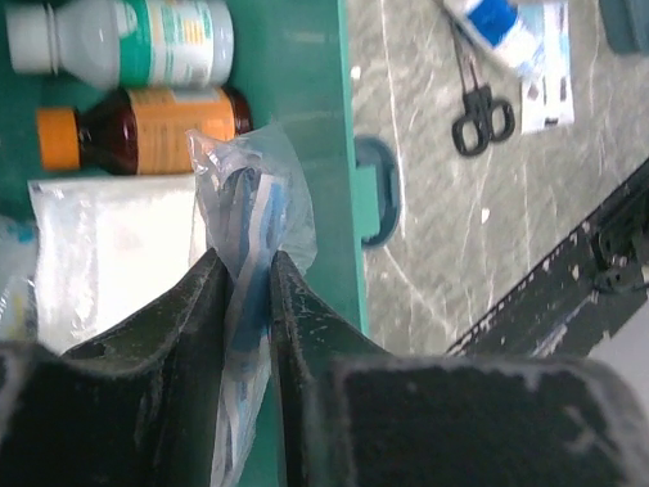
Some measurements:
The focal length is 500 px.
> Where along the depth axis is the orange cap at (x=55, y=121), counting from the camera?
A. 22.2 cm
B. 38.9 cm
A
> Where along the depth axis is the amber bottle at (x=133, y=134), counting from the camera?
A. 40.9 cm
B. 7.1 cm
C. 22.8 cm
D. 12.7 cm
C
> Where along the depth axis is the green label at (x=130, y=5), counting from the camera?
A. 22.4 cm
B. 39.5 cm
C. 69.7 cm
A
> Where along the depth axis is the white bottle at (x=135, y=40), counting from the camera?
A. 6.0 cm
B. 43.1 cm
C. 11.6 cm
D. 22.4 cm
D
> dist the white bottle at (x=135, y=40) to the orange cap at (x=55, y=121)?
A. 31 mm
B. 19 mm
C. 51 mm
C
